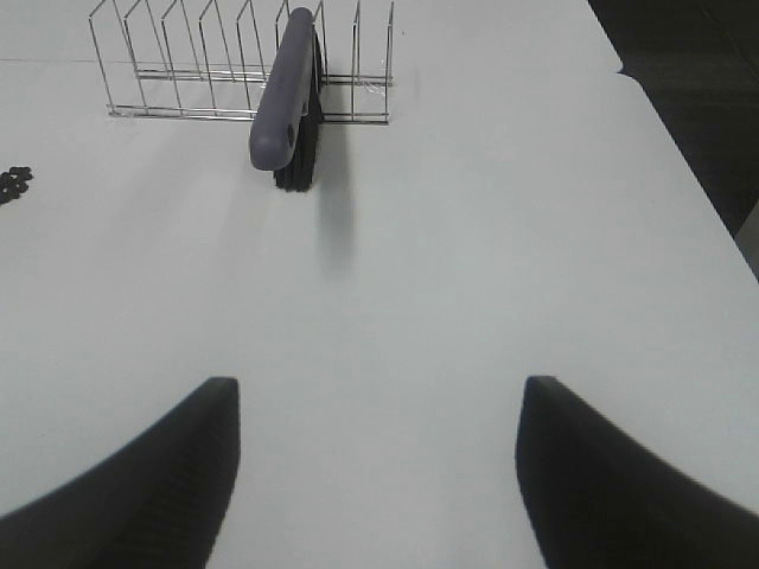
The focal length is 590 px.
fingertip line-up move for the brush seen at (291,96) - left 5.8 centimeters, up 3.2 centimeters
